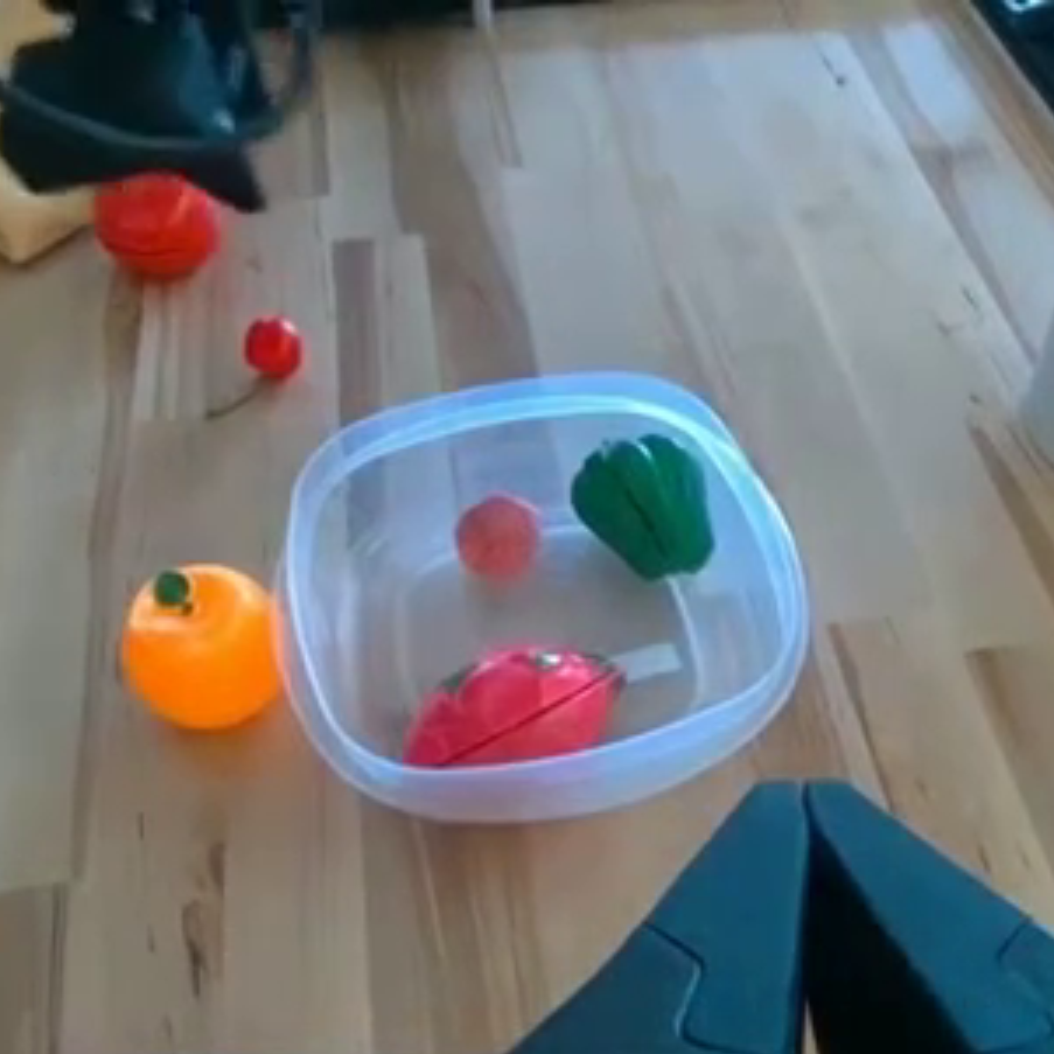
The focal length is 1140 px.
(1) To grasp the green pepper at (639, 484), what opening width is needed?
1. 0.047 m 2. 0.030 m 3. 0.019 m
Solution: 1.
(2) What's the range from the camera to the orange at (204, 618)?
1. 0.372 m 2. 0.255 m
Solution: 1.
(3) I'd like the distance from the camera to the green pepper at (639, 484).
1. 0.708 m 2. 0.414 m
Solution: 2.
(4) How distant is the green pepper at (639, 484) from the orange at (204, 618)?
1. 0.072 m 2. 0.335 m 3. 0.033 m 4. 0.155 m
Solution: 4.
